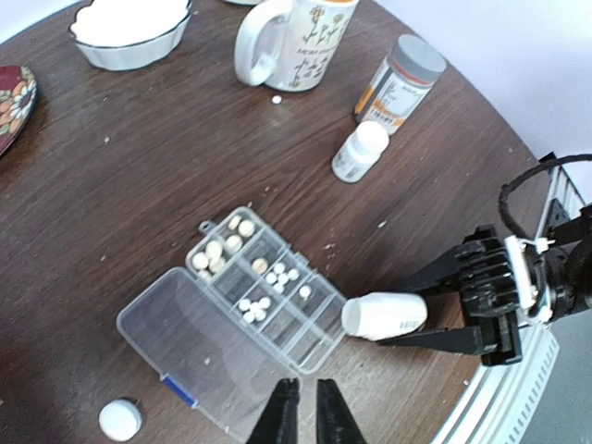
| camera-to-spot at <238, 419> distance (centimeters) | 20.0 |
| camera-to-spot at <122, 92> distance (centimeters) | 26.0 |
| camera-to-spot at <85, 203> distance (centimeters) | 21.8 |
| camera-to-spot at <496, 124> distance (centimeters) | 42.7 |
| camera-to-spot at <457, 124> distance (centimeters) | 38.7 |
